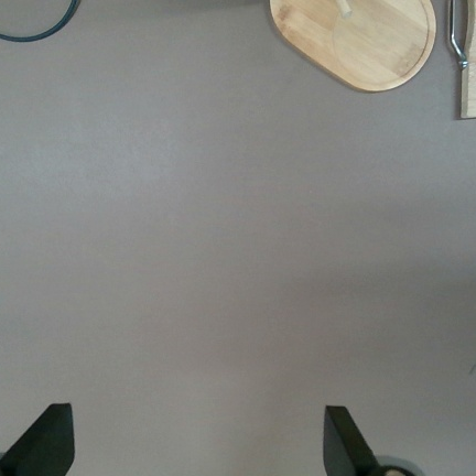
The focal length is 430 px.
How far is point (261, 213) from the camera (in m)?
0.598
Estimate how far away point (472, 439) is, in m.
0.655
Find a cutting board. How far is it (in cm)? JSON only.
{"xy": [371, 43], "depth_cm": 53.8}
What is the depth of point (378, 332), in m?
0.626
